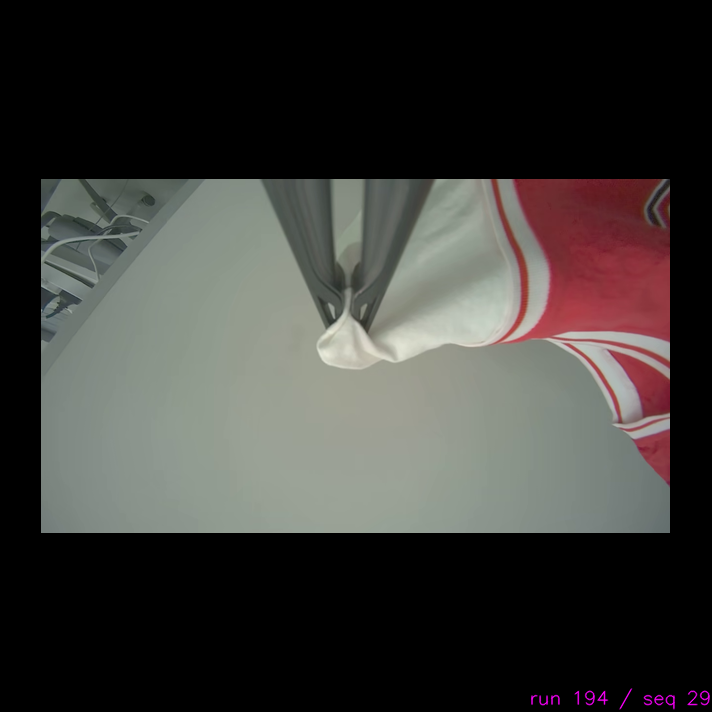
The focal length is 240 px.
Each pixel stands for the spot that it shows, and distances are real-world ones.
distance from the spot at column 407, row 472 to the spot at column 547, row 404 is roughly 25.6cm
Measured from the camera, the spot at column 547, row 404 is 37.9cm away.
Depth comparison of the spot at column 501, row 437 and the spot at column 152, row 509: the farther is the spot at column 501, row 437.
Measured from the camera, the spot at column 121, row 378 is 32.4cm away.
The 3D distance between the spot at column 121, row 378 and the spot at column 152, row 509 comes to 17.9cm.
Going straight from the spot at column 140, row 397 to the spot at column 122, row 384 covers 3.0cm.
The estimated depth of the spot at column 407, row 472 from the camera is 32.1cm.
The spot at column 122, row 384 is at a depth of 32.2cm.
